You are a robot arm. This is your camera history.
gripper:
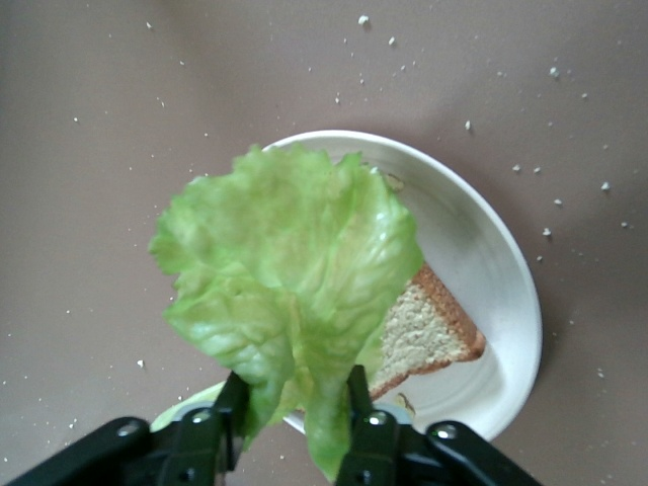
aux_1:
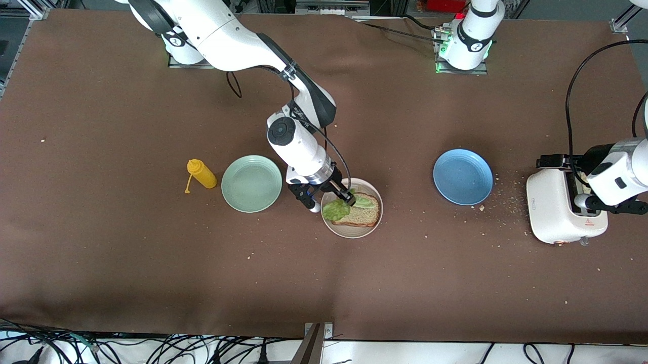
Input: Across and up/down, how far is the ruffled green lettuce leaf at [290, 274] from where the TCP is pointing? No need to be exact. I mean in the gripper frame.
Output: Left 0 cm and up 5 cm.
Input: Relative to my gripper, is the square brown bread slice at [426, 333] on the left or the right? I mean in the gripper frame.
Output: Right.
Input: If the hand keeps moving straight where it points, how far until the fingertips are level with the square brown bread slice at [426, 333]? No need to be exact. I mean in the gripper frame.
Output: 4 cm.
